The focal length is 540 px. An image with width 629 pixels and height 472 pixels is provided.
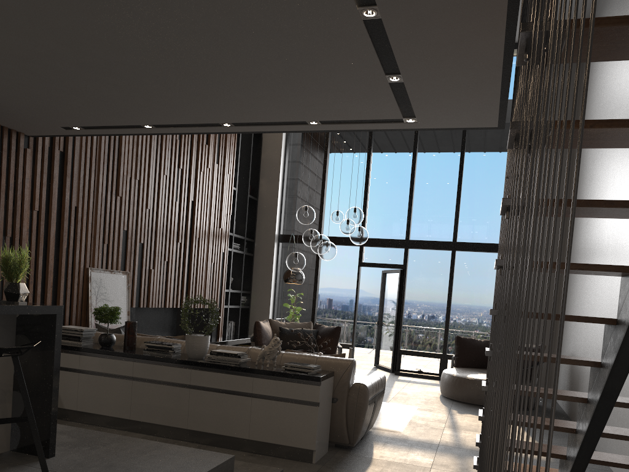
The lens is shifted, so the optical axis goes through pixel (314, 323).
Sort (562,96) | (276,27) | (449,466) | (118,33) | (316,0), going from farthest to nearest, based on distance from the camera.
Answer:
(449,466) > (118,33) > (276,27) > (316,0) > (562,96)

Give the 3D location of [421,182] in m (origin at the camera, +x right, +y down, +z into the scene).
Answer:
(1.99, -2.62, 10.00)

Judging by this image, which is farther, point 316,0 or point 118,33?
point 118,33

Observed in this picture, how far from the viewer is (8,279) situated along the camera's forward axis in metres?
3.04

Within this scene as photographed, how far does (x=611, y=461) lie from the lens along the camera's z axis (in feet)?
11.0

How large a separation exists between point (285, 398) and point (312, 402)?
223 mm

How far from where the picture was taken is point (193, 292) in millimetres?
8309

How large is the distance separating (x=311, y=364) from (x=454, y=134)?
7001 mm

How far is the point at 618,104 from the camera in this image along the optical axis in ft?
19.4

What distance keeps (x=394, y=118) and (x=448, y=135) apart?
6540 millimetres

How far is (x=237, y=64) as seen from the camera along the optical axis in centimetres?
316

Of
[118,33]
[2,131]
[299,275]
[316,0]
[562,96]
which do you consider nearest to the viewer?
[562,96]

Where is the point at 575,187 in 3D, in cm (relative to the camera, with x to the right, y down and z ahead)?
(40, -21, 82)

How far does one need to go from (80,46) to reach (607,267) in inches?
119

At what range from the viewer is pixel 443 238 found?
32.5ft

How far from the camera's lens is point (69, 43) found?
3.06 meters

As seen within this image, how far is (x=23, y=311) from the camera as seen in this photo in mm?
2918

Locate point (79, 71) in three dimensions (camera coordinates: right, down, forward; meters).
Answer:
(-1.51, -1.62, 3.46)

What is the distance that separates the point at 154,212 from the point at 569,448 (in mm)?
5799

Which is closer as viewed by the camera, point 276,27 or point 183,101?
point 276,27

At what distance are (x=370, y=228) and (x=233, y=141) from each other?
3.00 metres

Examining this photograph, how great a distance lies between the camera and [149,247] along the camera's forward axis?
7.14 metres

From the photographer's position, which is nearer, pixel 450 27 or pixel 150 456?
pixel 450 27
